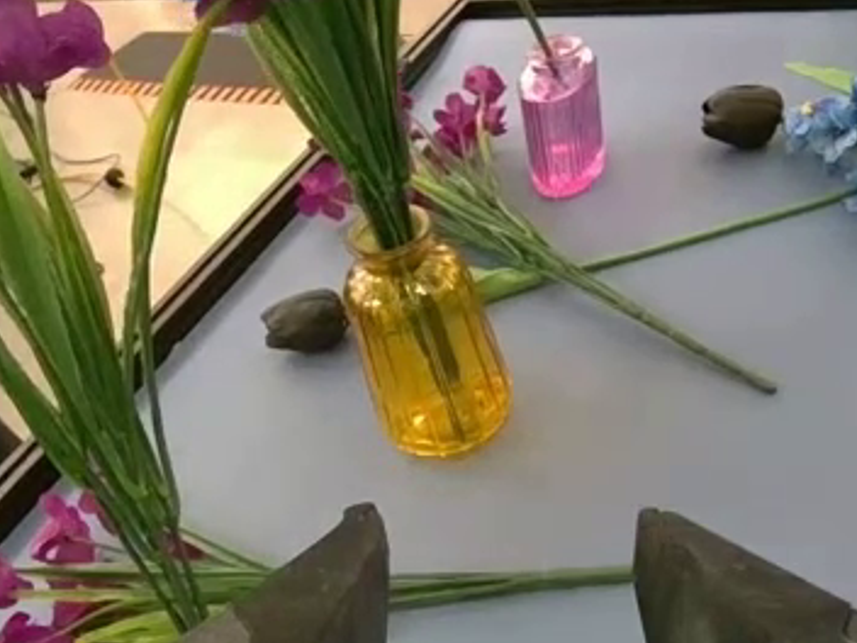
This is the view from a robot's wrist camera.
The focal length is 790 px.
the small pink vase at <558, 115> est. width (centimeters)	4.5
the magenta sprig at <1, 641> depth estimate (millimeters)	304
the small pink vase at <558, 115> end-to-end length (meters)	0.093
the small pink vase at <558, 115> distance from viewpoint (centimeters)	46.1
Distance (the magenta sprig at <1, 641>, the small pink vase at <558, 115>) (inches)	15.3
